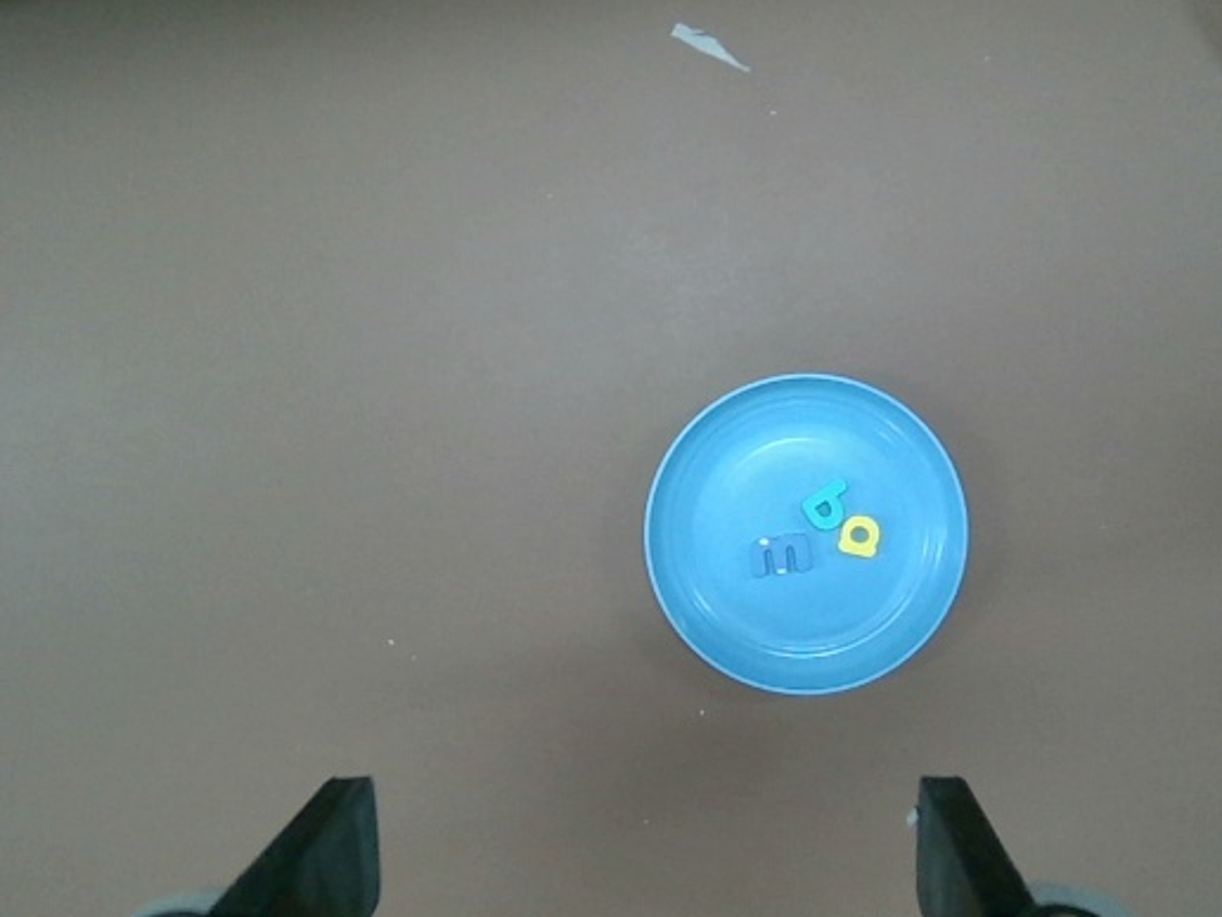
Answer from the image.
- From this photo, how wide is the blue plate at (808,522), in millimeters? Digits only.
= 197
